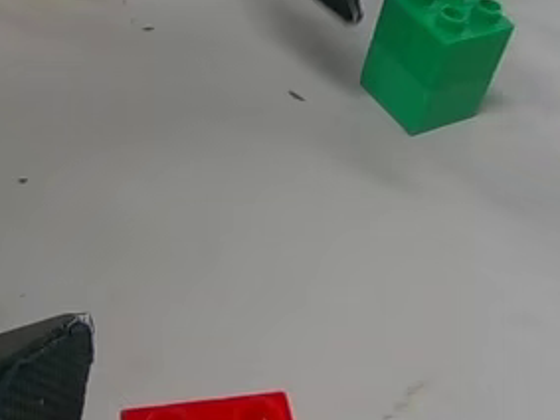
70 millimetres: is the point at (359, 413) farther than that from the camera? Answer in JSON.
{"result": true}
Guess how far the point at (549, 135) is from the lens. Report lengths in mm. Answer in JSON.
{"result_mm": 279}
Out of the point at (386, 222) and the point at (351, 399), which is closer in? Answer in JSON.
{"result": "point at (351, 399)"}
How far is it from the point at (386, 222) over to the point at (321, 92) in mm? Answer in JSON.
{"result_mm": 60}
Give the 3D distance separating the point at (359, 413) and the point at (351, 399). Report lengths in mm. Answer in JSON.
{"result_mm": 4}
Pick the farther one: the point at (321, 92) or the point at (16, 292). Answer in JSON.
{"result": "point at (321, 92)"}
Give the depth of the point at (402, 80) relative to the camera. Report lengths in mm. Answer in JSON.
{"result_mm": 256}
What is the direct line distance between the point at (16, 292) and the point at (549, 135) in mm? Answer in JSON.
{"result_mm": 189}
